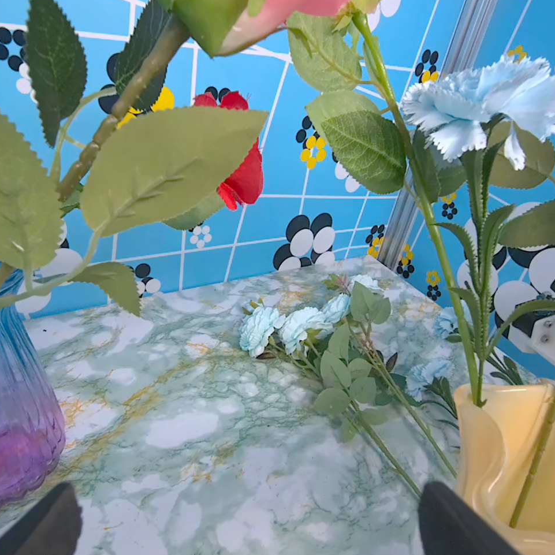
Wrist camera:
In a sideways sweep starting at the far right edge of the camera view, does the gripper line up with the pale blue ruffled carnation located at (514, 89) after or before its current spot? Before.
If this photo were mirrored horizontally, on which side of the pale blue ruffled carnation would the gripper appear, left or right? Right.
